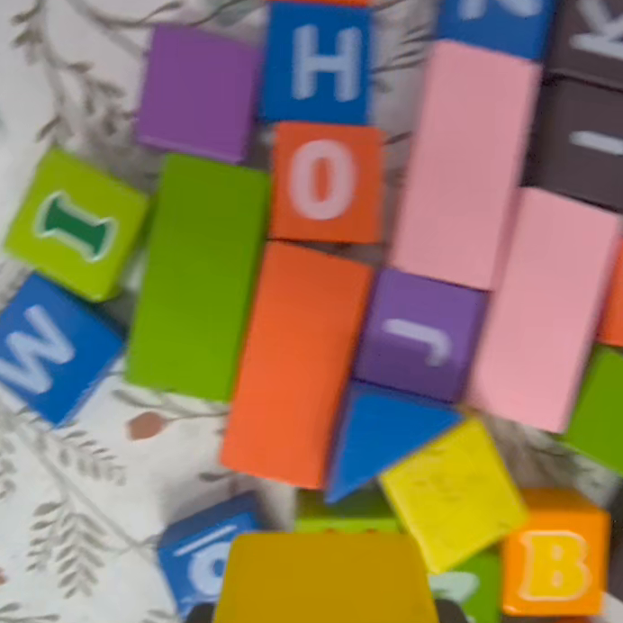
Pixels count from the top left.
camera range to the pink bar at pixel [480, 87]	16.5 cm
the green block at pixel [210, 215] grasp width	2.8 cm
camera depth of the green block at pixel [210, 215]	16.0 cm
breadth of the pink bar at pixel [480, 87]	3.1 cm
